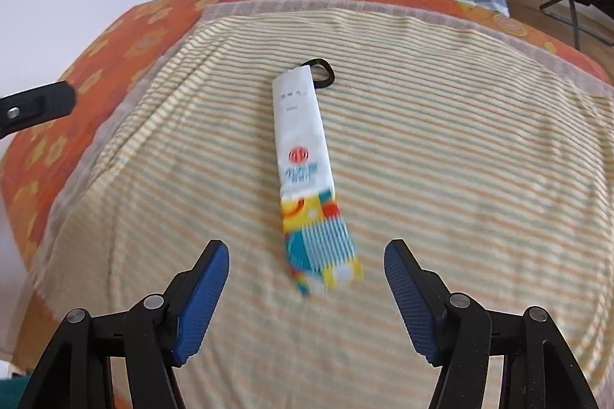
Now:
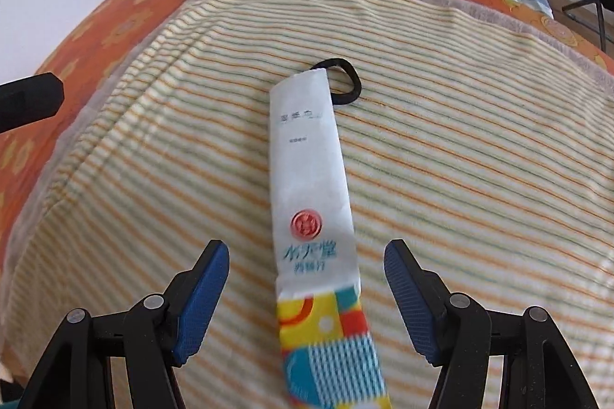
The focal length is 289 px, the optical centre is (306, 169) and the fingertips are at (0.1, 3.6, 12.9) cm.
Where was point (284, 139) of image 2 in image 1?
[283, 109]
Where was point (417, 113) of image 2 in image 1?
[373, 90]
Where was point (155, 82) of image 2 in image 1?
[184, 81]
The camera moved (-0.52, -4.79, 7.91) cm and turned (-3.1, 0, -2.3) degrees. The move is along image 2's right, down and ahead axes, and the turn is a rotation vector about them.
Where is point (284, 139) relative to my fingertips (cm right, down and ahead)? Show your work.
Same point in image 1: (283, 109)
Lens distortion: small
Without the rotation = (283, 109) rotated by (3.1, 0, 2.3) degrees = (285, 92)
Disparity in y = 92 - 139 = -47 px
Pixels from centre = 92 - 169 = -77 px
Depth = (focal length * move down - pixels from centre * move ahead) / disparity = (289 * (-4.79) - (-77) * 7.91) / (-47) = (-1384.31 - (-609.07)) / (-47) = -775.24 / (-47) = 16.5 cm
Right of the camera = (x - centre x) * depth / focal length = (284 - 306) * 16.5 / 289 = -1.3 cm
Down from the camera = (y - centre y) * depth / focal length = (139 - 169) * 16.5 / 289 = -1.7 cm
Offset = (right, down, depth) - fingertips = (-1.3, -1.7, 16.5) - (0.1, 3.6, 12.9) = (-1.4, -5.3, 3.6) cm
Is that point where the fingertips would close? no
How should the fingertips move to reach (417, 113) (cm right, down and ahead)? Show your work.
Same point in image 1: (373, 90)
Lens distortion: too large to triangulate
Estimated depth ~ 16.9 cm
Right of the camera ~ 7.0 cm
Down from the camera ~ -3.5 cm
Offset = (right, down, depth) - fingertips = (7.0, -3.5, 16.9) - (0.1, 3.6, 12.9) = (6.9, -7.1, 4.0) cm
Is that point where the fingertips would close? no
